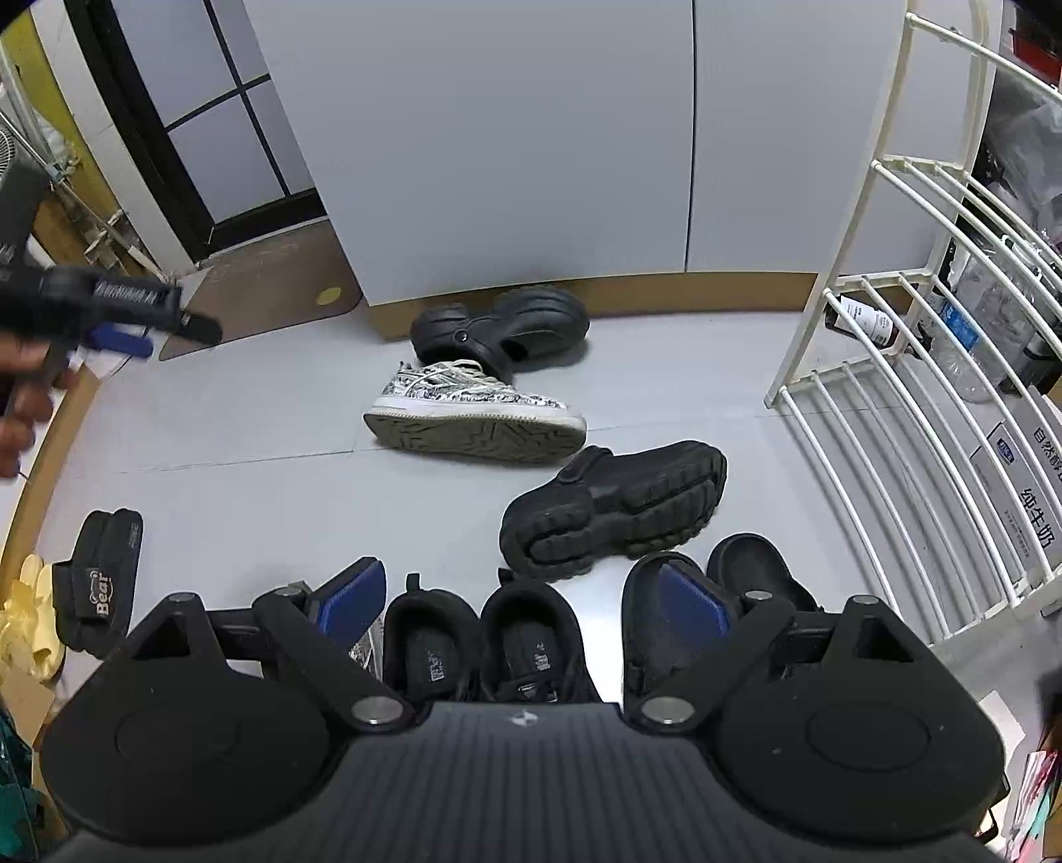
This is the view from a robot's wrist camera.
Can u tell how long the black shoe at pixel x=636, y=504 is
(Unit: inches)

10 inches.

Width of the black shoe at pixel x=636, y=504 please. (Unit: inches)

5 inches.

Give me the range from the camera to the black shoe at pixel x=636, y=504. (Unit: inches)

19 inches.

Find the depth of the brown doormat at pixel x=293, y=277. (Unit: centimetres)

99 centimetres.

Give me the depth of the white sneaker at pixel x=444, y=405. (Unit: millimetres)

587 millimetres.

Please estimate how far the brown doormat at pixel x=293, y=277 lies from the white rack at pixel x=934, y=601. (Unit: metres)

1.30 metres.

